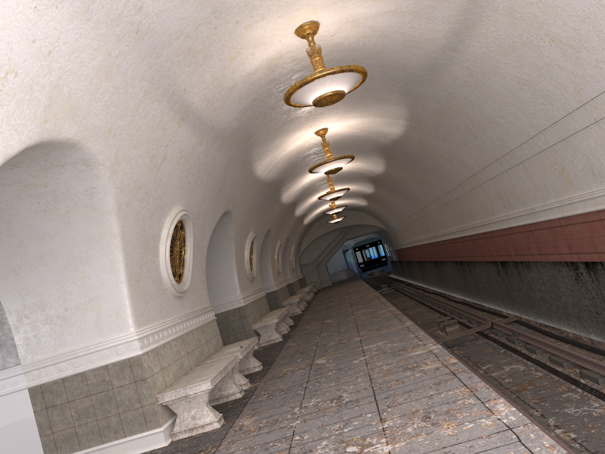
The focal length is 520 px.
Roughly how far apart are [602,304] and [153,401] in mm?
6221

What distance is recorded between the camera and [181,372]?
6.48 meters

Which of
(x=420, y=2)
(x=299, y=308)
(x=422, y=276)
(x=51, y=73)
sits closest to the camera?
(x=51, y=73)

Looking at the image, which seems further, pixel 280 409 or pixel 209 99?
pixel 209 99

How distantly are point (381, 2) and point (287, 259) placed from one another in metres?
18.1

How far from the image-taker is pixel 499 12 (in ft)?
18.0

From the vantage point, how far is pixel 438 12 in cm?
588

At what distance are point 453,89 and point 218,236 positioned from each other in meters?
5.66

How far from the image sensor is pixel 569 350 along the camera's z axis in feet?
23.9

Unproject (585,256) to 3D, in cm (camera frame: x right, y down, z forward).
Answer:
(396, 41, 732)

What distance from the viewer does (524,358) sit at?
8.67m

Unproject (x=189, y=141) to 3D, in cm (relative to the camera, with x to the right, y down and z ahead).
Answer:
(-142, -108, 662)

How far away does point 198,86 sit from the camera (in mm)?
5832

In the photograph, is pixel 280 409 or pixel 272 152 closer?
pixel 280 409

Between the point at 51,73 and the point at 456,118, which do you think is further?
the point at 456,118

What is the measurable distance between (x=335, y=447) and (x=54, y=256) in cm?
349

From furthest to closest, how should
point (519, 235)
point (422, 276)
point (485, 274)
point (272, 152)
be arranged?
point (422, 276) > point (485, 274) > point (272, 152) > point (519, 235)

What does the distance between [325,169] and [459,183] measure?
3.31m

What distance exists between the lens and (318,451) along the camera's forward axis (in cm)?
390

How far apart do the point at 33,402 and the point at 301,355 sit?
417cm

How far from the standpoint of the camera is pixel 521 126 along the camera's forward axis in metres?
7.46

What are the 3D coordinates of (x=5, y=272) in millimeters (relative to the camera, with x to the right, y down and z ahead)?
(-3106, 472, 5471)

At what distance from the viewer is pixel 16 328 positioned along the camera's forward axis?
5616 mm
